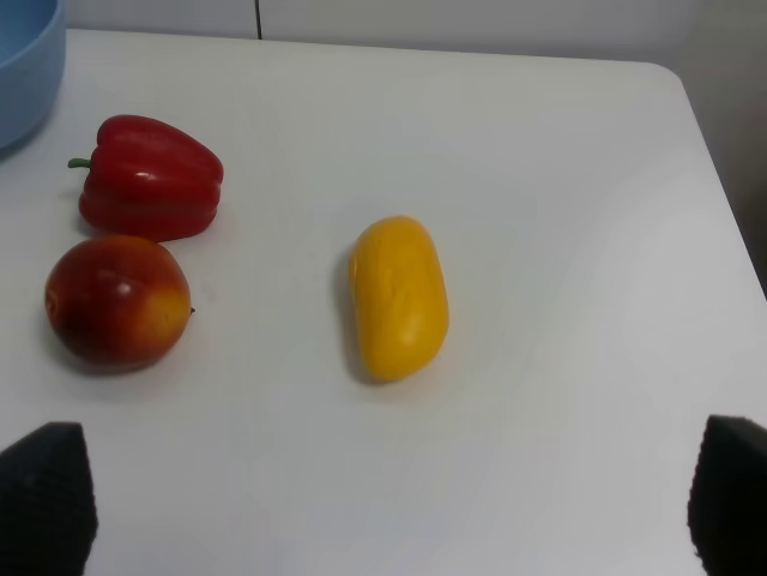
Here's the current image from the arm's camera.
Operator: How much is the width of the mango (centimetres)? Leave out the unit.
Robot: 5.8
